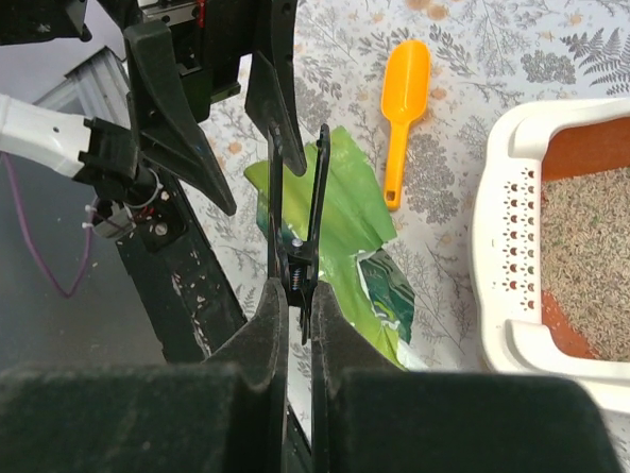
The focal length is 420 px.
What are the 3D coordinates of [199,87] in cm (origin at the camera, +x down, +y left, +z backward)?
(-10.1, 7.9, -28.1)

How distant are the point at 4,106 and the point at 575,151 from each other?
61.4 centimetres

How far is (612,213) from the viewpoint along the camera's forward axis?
1.510 feet

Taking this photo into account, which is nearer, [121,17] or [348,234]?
[121,17]

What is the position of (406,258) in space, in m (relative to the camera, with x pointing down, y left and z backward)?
(0.028, -0.114, -0.525)

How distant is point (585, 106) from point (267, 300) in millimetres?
419

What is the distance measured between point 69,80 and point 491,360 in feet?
2.718

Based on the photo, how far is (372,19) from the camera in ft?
2.126

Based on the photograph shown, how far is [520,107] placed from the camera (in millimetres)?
422

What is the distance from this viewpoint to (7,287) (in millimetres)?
651

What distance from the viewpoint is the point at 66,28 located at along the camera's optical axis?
0.952ft

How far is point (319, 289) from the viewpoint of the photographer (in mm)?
132

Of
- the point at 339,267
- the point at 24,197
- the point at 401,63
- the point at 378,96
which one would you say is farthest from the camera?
the point at 24,197

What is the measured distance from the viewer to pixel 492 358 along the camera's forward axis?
371mm

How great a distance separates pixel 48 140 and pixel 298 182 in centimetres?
31.2

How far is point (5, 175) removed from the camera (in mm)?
725

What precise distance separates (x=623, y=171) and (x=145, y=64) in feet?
1.660

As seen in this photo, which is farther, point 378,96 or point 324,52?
point 324,52

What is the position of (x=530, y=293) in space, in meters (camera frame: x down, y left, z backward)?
(0.052, -0.197, -0.382)

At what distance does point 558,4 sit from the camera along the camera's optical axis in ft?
1.922

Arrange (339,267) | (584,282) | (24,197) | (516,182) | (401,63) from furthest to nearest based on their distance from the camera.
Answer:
(24,197) → (401,63) → (584,282) → (516,182) → (339,267)

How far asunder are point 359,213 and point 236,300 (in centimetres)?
25.4

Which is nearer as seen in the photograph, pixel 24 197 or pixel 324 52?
pixel 324 52
